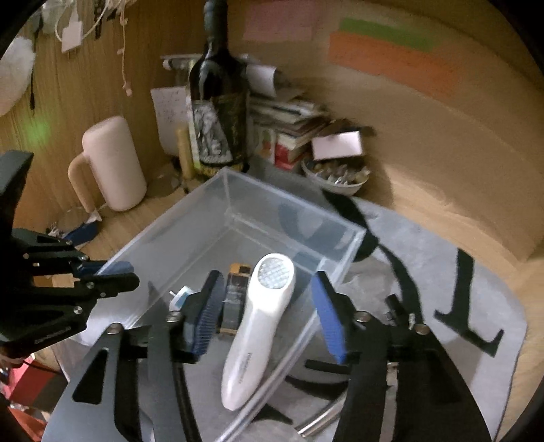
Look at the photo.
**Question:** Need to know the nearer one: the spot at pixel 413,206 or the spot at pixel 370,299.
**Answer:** The spot at pixel 370,299.

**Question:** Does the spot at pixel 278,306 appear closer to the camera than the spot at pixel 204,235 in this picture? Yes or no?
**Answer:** Yes.

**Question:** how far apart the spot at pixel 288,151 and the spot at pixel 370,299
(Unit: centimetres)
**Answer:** 22 cm.

